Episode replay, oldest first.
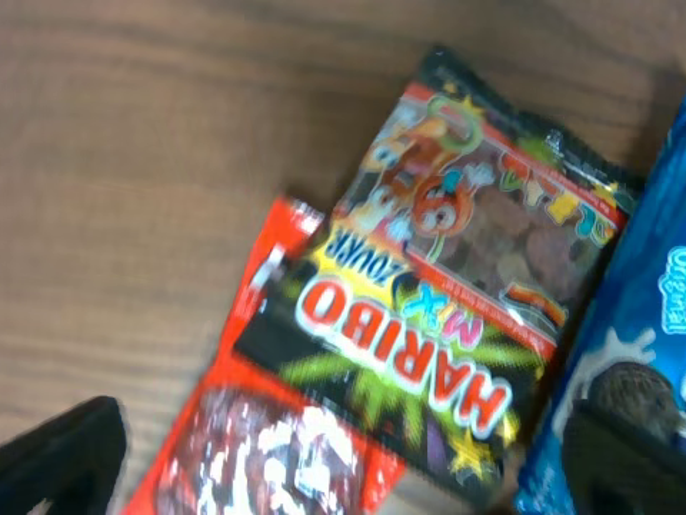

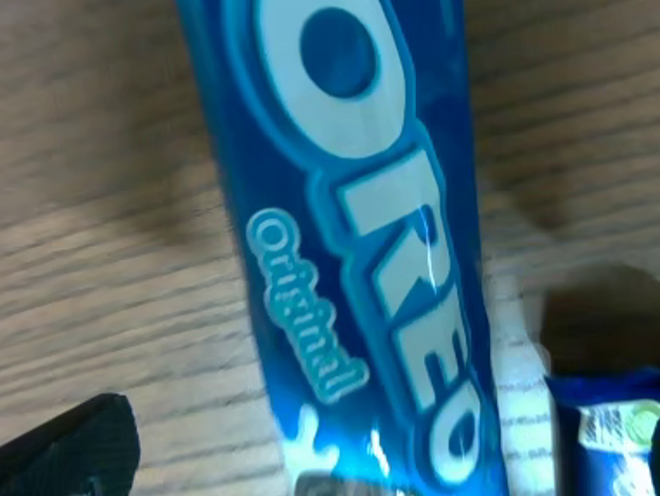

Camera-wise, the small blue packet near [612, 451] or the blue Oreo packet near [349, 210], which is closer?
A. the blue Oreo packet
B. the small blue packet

A. the blue Oreo packet

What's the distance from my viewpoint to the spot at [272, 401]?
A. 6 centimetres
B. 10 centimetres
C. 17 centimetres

B. 10 centimetres

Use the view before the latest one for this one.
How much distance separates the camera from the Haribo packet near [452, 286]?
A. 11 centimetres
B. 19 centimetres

B. 19 centimetres

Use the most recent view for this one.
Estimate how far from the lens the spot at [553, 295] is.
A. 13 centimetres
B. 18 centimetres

A. 13 centimetres

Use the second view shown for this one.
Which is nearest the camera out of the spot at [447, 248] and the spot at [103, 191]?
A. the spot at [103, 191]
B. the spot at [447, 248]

B. the spot at [447, 248]

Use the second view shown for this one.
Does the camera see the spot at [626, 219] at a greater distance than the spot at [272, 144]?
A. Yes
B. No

A. Yes

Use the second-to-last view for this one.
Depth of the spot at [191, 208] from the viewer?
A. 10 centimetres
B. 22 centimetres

B. 22 centimetres

